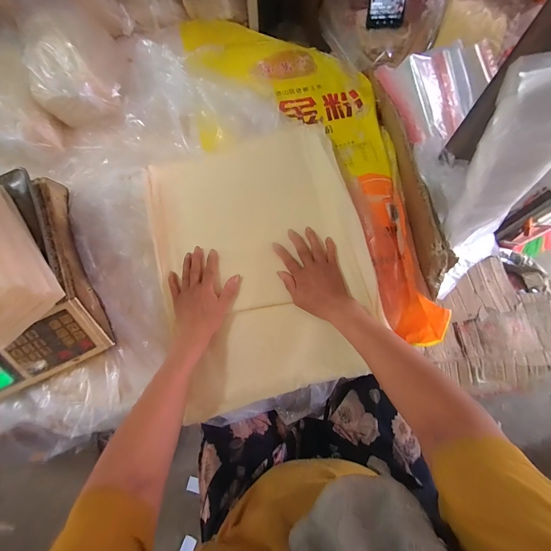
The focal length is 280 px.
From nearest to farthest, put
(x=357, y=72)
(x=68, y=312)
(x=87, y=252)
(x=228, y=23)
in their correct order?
(x=68, y=312)
(x=87, y=252)
(x=357, y=72)
(x=228, y=23)

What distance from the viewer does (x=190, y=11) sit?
70.3 centimetres

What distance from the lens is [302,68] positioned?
0.661 metres

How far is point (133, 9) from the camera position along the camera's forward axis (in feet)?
2.228

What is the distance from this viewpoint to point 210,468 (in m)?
0.472

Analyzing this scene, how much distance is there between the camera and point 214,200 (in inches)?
22.79

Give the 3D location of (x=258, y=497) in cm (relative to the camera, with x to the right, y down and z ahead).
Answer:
(-2.3, 30.9, 39.4)

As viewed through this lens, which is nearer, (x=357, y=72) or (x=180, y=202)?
(x=180, y=202)

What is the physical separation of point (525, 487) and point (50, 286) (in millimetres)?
521

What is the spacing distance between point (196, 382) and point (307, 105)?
1.988ft

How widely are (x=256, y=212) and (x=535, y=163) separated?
417mm

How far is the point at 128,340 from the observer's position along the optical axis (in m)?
0.476

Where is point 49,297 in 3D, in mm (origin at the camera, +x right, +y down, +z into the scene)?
(-289, 28, 363)

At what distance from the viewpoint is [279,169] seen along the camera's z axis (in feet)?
1.887

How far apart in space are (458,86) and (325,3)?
43.2cm

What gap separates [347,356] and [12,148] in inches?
28.74

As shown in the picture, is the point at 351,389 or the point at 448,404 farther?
the point at 351,389

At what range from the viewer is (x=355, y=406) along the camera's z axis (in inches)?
19.65

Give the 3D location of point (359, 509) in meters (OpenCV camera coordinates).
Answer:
(0.070, 0.197, 0.239)

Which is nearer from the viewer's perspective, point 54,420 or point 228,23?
point 54,420

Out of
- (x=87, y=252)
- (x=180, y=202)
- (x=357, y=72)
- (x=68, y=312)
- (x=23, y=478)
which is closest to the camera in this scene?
(x=68, y=312)

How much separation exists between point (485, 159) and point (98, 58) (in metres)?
0.747

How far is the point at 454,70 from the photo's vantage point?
530 mm
